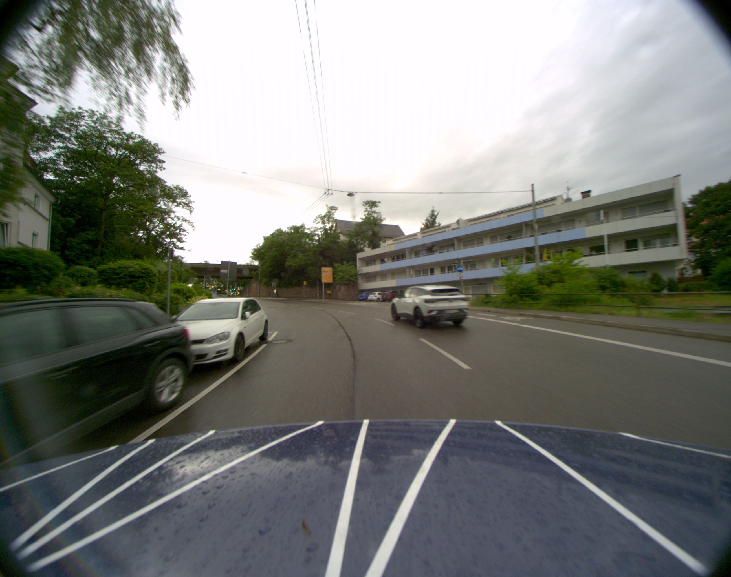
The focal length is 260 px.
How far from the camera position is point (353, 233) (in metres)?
48.0

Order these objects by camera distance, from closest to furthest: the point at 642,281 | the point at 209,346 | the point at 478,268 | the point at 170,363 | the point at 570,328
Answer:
the point at 170,363 → the point at 209,346 → the point at 570,328 → the point at 642,281 → the point at 478,268

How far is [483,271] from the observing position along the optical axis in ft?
98.7

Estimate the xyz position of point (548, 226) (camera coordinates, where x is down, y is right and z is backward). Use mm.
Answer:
(-6830, 19102, -26982)

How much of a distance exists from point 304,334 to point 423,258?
28.6 m

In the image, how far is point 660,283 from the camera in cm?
1965

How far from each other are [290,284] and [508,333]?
169 ft

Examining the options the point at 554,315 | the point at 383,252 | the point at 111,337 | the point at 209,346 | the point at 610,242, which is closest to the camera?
the point at 111,337

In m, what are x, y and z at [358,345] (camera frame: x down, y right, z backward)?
(1.65, -0.24, -7.84)

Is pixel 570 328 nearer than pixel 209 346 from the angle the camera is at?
No

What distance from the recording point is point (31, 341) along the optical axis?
229 cm

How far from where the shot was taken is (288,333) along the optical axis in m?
10.4

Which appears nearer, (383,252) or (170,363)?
(170,363)

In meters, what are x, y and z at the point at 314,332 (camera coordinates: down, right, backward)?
(1.69, -2.19, -10.66)

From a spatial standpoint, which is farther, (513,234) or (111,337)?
(513,234)

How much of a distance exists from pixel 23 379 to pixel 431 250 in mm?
40800

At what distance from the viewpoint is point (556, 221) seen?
26.4 meters

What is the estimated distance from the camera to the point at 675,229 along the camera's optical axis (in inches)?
818

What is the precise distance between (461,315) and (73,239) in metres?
33.8

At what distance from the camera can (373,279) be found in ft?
148

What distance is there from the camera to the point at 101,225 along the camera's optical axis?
1062 inches

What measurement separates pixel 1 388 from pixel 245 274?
79611 millimetres

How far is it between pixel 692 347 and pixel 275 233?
55.3m
